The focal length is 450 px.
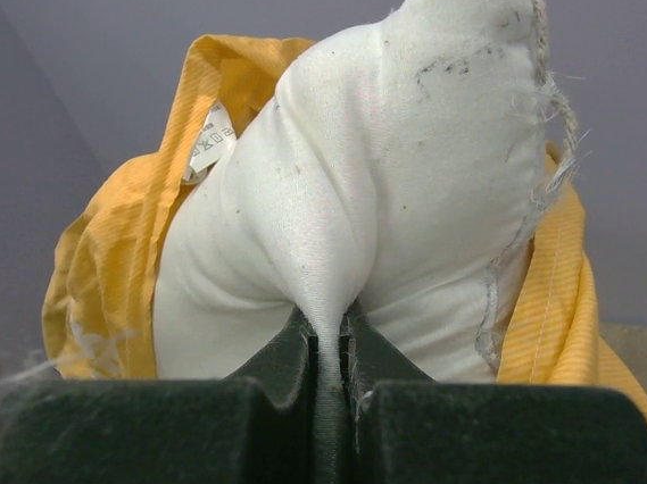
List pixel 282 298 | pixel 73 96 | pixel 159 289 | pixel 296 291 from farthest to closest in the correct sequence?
pixel 73 96 → pixel 159 289 → pixel 282 298 → pixel 296 291

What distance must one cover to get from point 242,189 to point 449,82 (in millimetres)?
72

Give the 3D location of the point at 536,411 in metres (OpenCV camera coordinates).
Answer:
(0.016, 0.013, 0.033)

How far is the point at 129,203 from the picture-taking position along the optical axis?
0.243 meters

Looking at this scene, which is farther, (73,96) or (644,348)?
(73,96)

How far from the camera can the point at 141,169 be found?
25.1cm

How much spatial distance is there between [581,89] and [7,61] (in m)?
0.742

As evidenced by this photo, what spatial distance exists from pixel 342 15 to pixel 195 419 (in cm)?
51.3

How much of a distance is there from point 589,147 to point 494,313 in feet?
1.354

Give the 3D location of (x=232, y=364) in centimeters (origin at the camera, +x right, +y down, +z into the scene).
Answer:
(-3.8, 5.1, 18.7)

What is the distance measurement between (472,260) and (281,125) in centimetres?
7.4

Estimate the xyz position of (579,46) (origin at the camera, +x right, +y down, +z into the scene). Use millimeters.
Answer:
(240, -184, 413)

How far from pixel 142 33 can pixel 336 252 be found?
582 mm

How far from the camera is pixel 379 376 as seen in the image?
0.261 ft

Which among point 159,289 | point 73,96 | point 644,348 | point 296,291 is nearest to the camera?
point 296,291

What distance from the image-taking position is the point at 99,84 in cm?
66.2

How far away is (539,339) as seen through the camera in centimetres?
15.1

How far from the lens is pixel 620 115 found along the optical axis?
0.436 metres

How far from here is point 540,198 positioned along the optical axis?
0.137 metres

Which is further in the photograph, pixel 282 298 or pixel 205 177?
pixel 205 177

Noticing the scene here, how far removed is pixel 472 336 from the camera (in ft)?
0.471

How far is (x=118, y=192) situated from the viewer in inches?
9.82

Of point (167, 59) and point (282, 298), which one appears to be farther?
point (167, 59)
